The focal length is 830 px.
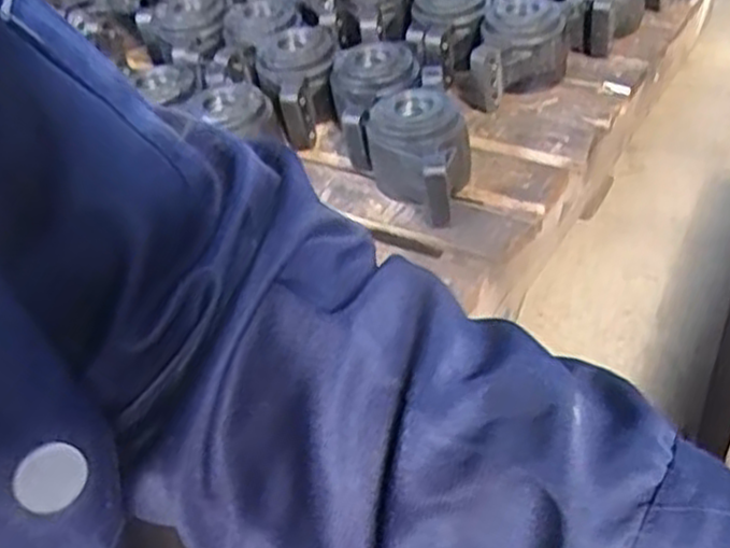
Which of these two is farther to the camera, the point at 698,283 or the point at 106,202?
the point at 698,283

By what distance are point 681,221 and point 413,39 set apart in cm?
43.4

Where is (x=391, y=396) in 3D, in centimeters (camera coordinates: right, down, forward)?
(0.8, 3.5, 23.6)

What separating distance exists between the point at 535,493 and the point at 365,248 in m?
0.115

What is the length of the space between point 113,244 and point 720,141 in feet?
3.677

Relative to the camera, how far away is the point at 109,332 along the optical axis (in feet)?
0.759

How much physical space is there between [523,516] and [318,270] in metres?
0.104

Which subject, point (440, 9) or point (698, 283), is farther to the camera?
point (440, 9)

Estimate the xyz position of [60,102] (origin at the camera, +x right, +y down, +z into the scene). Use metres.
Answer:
(-0.079, -0.045, 0.230)

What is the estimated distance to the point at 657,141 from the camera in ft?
4.032

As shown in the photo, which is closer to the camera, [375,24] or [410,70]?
[410,70]

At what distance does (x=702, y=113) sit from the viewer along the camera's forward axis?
4.050 feet

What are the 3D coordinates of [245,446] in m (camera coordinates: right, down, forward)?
(-0.035, 0.051, 0.251)

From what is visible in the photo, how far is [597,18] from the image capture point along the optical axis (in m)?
1.152

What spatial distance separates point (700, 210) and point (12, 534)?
101.2cm

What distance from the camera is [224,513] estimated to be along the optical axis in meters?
0.257

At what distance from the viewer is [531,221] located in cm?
94.7

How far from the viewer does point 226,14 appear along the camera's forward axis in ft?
4.107

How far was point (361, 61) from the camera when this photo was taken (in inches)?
42.55

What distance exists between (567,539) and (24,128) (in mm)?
169

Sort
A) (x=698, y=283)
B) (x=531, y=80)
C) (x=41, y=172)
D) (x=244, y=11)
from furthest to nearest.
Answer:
(x=244, y=11) → (x=531, y=80) → (x=698, y=283) → (x=41, y=172)

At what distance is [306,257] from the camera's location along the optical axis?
26.9 cm

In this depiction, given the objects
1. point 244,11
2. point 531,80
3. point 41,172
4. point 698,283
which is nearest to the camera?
point 41,172
